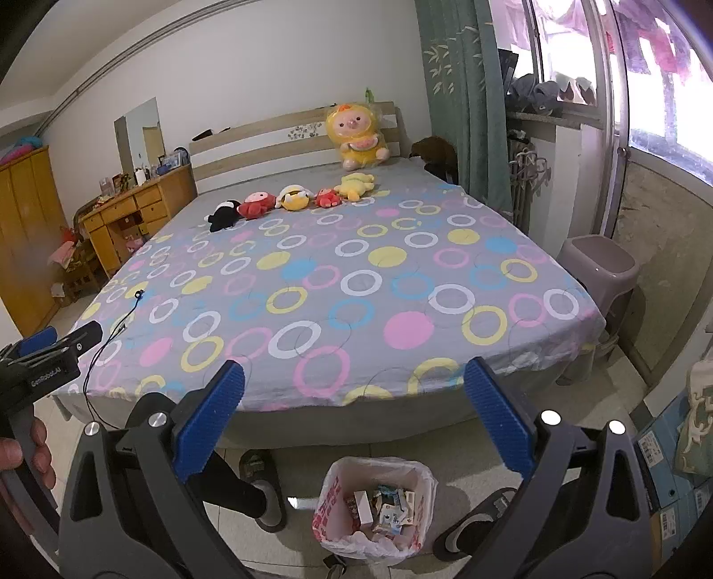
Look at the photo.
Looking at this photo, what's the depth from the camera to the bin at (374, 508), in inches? 20.9
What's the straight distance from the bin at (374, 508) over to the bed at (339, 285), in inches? 23.4
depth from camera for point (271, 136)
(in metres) 1.898
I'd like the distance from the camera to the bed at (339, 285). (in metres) 0.680
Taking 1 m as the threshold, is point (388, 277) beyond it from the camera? no
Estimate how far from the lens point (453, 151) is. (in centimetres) 168.1
